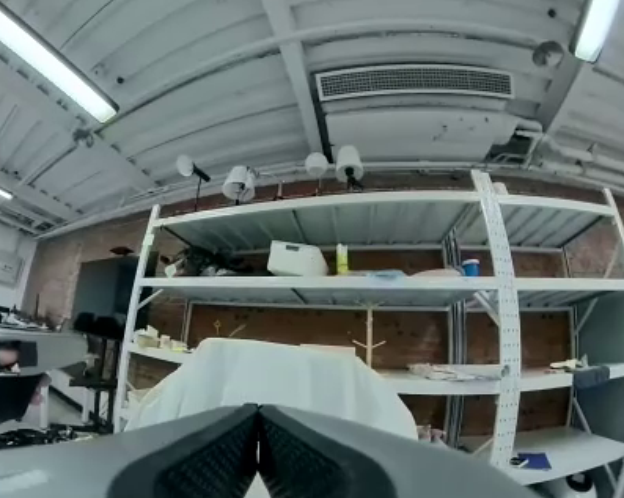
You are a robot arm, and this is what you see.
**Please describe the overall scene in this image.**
The scene is a workshop-like room with a pale corrugated ceiling, fluorescent lights and a ceiling-mounted vent. White metal shelves holding assorted items, including several lamp-like objects on top, stand against a brick wall. A large white fabric is draped in front of the shelves, and the dark tips of a gripper are visible at the bottom edge.

**Between the spot at (267, 379) and point (241, 99), which is at greater depth?**
point (241, 99)

**what is distance of point (354, 187) to the camera
I need it in m. Leave out the unit.**
1.33

**what is distance of point (58, 437) to the camera
I need it in m. Leave out the unit.**
0.79

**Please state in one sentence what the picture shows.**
The picture shows a wide-angle view of an indoor workspace with white metal shelving against a brick wall, and a large piece of white fabric in front of it.

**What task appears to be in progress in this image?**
Possibly handling a white cloth

